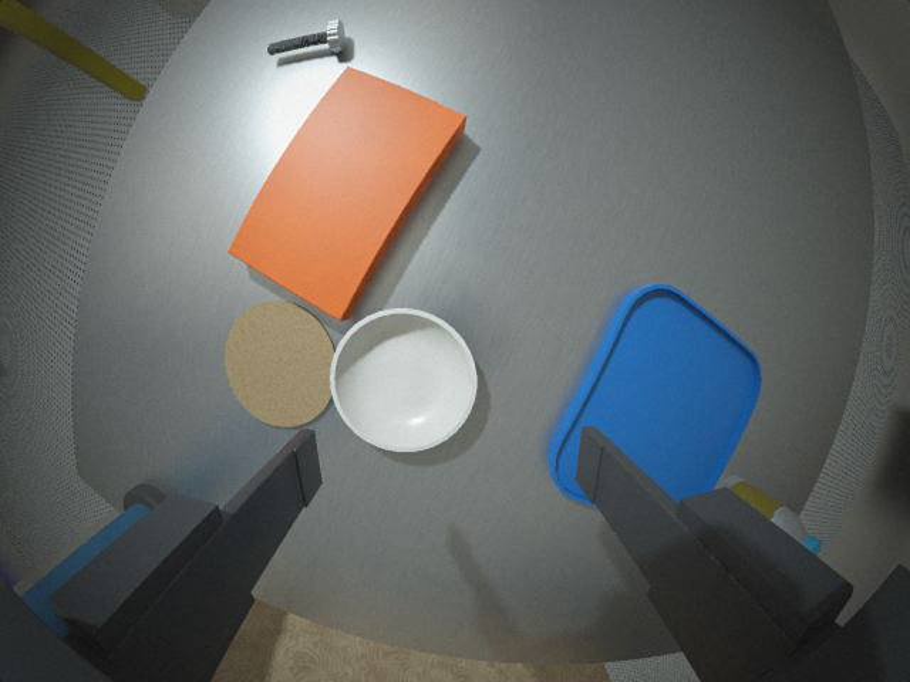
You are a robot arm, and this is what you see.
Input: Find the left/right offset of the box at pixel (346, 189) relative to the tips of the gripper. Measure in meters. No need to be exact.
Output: 0.06 meters to the left or so.
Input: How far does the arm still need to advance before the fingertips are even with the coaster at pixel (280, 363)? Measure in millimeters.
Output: Approximately 115 millimeters.
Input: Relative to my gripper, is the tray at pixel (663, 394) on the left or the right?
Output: That's right.
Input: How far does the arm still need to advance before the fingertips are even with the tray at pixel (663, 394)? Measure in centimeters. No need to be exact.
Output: Roughly 12 centimeters ahead of the tips.
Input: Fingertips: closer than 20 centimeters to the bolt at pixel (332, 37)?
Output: No
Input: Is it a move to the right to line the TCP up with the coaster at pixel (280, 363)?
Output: No
